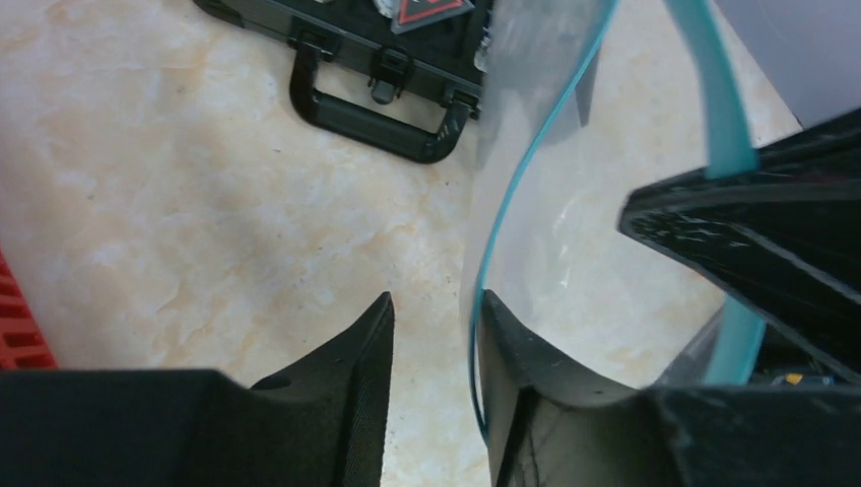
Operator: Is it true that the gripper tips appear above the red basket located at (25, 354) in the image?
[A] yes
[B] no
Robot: A
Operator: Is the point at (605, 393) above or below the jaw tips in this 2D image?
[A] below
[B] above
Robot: A
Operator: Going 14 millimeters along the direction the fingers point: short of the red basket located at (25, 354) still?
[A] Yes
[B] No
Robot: A
